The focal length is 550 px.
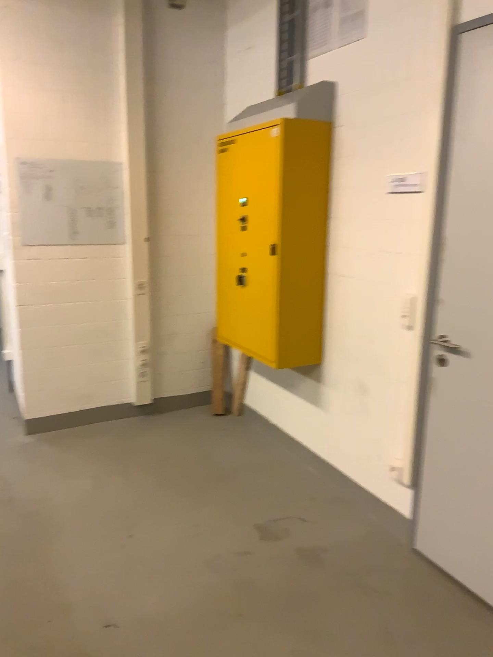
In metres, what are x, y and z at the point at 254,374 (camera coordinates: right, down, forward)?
(0.06, 0.38, 3.88)

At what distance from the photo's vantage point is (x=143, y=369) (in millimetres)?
3998

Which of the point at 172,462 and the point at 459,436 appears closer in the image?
the point at 459,436

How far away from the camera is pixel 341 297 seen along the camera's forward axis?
2924 millimetres

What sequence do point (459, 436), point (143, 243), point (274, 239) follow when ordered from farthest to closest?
1. point (143, 243)
2. point (274, 239)
3. point (459, 436)

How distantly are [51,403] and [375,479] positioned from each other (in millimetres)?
2249

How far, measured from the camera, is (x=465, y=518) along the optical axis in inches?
88.7

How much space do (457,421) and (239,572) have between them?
113 centimetres

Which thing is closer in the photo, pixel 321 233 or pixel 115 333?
pixel 321 233

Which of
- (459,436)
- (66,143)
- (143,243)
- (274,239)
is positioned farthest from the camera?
(143,243)

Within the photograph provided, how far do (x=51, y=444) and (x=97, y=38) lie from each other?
262 centimetres

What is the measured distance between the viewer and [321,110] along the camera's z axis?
2824 mm

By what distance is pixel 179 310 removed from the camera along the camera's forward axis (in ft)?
13.4

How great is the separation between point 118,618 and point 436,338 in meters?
1.69

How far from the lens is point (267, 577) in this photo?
2.33 m

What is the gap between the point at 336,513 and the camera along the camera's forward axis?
281cm

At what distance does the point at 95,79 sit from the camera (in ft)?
11.5

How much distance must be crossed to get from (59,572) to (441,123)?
2461 mm

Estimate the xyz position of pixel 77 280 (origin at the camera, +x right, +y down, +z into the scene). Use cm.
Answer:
(-114, -28, 370)

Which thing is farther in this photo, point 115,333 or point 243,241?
point 115,333

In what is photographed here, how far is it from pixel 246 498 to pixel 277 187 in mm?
1661

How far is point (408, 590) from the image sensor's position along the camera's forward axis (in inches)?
88.9

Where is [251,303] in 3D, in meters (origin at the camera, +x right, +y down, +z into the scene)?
(0.04, -0.11, 3.18)
